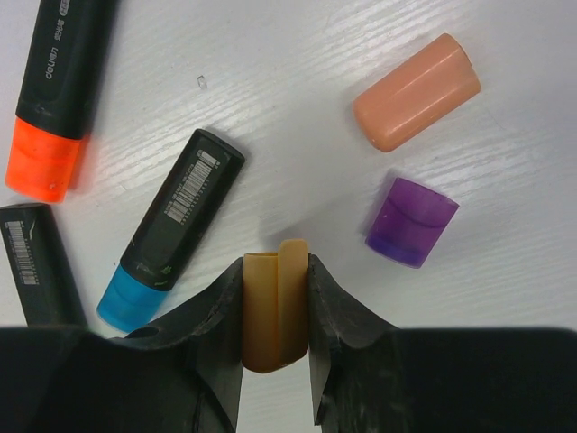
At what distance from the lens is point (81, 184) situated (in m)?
0.168

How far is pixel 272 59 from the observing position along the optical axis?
0.141 meters

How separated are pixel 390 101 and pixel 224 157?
0.067 metres

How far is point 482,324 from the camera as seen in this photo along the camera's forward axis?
0.544ft

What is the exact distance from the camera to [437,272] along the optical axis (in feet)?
0.526

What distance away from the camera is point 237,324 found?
0.349 ft

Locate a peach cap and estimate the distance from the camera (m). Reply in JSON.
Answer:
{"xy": [416, 90], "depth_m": 0.124}

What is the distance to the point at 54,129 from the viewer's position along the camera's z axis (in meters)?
0.145

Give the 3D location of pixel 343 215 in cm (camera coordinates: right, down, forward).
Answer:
(2.3, -0.2, 15.7)

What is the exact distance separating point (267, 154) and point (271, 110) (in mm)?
18

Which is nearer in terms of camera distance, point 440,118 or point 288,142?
point 440,118

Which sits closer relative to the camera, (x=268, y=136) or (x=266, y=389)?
(x=268, y=136)

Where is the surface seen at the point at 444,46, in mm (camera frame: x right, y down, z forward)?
(52, -58, 119)

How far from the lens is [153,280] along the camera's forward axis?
16.1 centimetres

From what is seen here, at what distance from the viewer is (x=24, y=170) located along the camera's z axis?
152 millimetres

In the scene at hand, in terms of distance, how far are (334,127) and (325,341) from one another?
0.333 ft

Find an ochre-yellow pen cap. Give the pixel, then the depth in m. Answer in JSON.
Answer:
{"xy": [275, 311], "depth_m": 0.124}

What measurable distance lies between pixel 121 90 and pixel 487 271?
0.179 meters

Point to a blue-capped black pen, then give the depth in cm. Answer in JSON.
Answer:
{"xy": [171, 230], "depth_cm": 15.4}

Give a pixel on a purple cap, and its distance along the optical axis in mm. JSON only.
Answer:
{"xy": [412, 221], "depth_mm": 141}

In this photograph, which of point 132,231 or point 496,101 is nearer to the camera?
point 496,101
